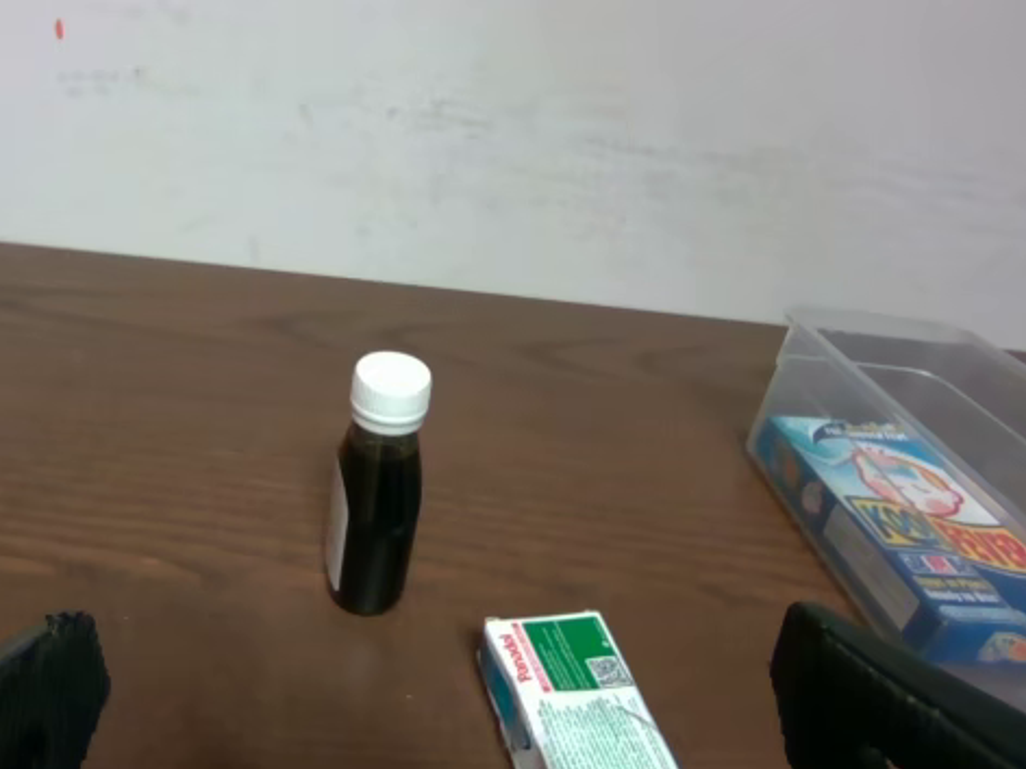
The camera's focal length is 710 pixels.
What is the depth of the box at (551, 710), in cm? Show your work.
Real size ≈ 5.2 cm
Edge pixels: (500, 728), (634, 682)
Apparent size = √((634 - 500)² + (728 - 682)²) = 142 px
Distance from the camera = focal length × real size / apparent size = 710 × 5.2 / 142 = 26.0 cm
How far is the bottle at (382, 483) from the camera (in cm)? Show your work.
Real size ≈ 3.5 cm
Edge pixels: (333, 478), (420, 488)
Apparent size = √((420 - 333)² + (488 - 478)²) = 88 px
Distance from the camera = focal length × real size / apparent size = 710 × 3.5 / 88 = 28.2 cm
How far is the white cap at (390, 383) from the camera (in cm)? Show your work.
Real size ≈ 3.1 cm
Edge pixels: (390, 353), (390, 433)
Apparent size = 433 - 353 = 80 px
Distance from the camera = focal length × real size / apparent size = 710 × 3.1 / 80 = 27.5 cm
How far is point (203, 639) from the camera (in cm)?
28.7
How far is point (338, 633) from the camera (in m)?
0.300
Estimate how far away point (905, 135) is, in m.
0.579
